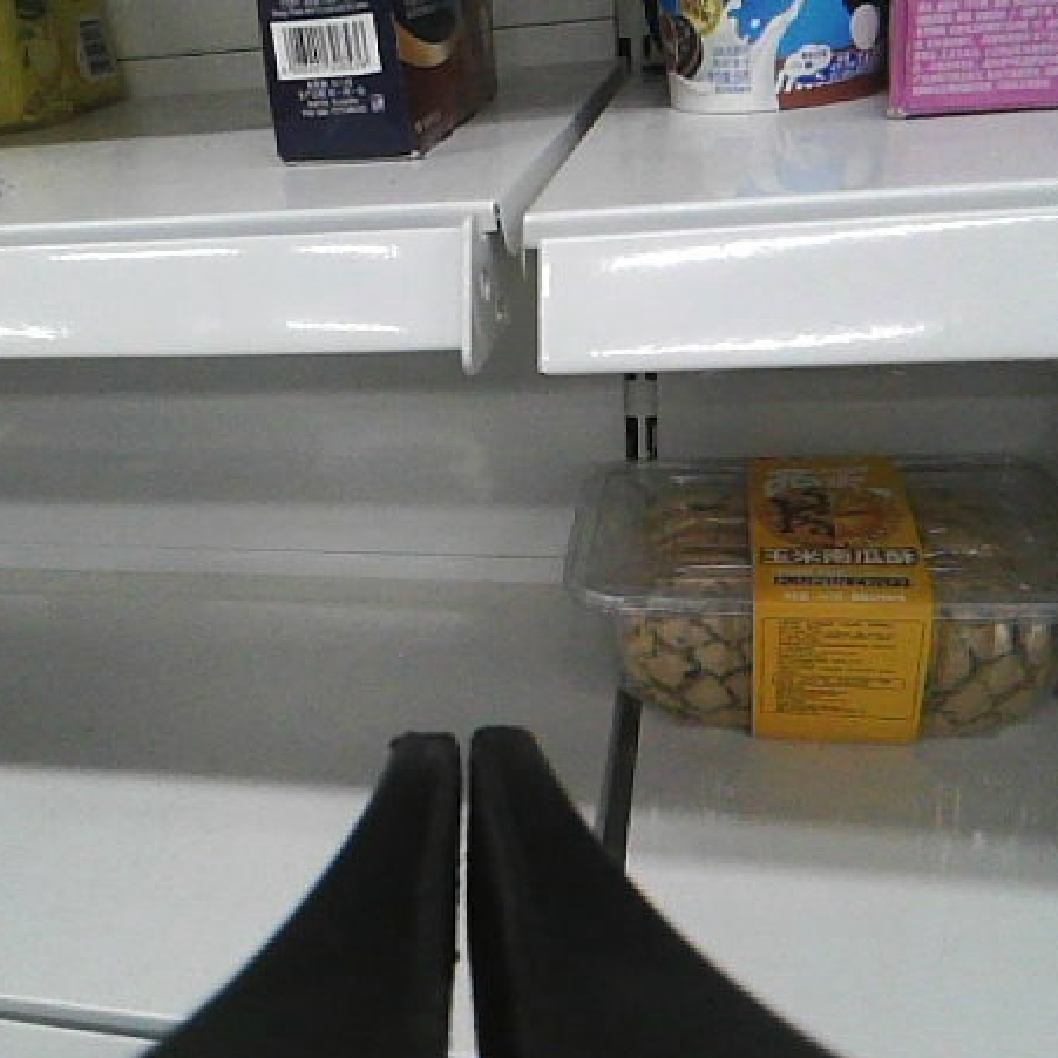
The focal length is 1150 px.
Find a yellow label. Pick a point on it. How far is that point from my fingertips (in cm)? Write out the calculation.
Where the fingertips would meet: at (469, 810), depth ≈ 12.0 cm
Yellow label: at (843, 597), depth ≈ 50.1 cm
Forward = object depth - fingertip depth = 50.1 - 12.0 = 38.1 cm
Right of the fingertips ≈ 16.1 cm
Down from the fingertips ≈ 0.2 cm
Total distance = sqrt(forward^2 + right^2 + down^2) = sqrt(38.1^2 + 16.1^2 + 0.2^2) = 41.4 cm
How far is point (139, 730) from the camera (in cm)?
61.1
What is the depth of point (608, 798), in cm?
51.9
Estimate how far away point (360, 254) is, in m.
0.289
